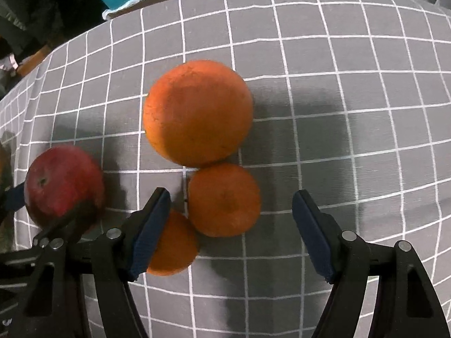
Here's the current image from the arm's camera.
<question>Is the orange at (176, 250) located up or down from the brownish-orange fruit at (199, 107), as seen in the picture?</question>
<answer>down</answer>
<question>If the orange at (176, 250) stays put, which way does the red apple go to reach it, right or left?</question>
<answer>right</answer>
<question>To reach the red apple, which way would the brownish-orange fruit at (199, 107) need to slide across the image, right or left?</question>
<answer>left</answer>
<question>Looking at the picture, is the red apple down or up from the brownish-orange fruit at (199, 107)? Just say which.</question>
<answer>down</answer>
